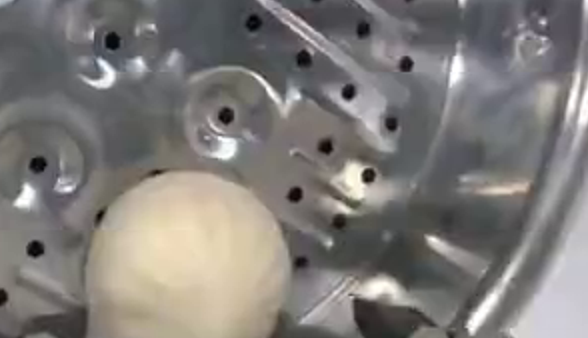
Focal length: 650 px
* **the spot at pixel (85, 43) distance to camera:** 21.7 centimetres
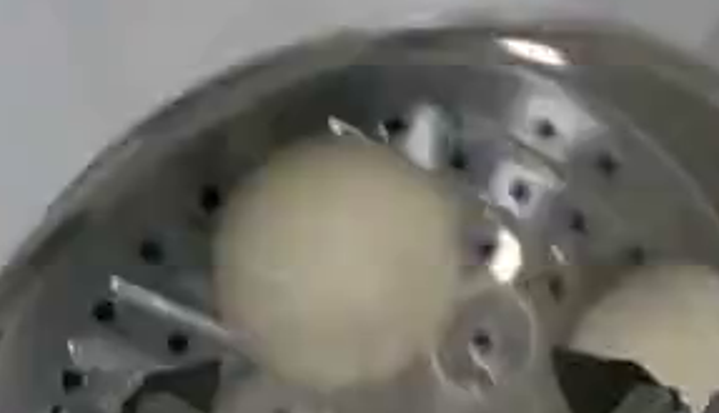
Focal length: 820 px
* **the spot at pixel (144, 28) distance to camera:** 39.0 centimetres
